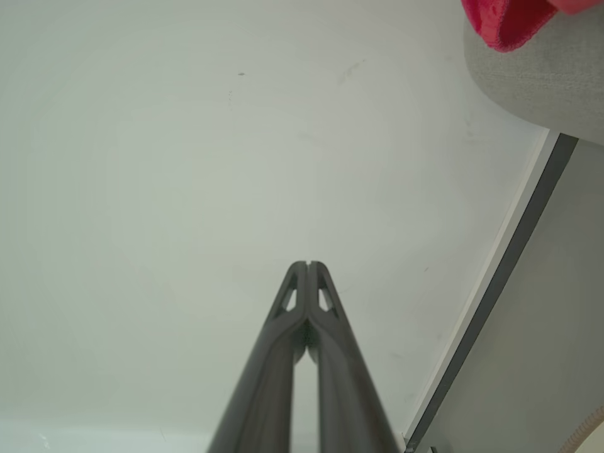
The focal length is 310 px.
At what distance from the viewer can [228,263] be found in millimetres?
639

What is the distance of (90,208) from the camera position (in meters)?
0.568

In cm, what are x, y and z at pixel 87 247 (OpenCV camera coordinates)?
(-42.3, 4.2, 60.7)

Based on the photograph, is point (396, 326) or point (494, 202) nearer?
point (494, 202)

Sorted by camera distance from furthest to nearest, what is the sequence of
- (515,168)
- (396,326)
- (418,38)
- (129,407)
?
(129,407) > (396,326) > (515,168) > (418,38)

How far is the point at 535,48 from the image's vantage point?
0.225m

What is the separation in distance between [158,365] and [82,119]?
1.952 feet

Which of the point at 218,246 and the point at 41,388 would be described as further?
the point at 41,388

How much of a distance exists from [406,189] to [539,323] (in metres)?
0.359

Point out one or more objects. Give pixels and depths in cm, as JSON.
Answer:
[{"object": "clothing", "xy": [504, 18], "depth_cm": 17.6}, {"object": "seat", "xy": [602, 75], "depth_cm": 17.7}]

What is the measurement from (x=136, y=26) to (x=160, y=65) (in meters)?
0.058

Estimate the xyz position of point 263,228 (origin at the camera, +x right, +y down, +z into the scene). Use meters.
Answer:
(-0.074, 0.003, 0.598)

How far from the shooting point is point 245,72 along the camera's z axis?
1.536 ft

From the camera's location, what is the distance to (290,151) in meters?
0.527

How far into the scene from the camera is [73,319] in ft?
2.281

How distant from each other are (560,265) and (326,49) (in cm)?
54.1

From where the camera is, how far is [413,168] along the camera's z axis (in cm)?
53.7

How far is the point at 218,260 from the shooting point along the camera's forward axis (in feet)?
2.081
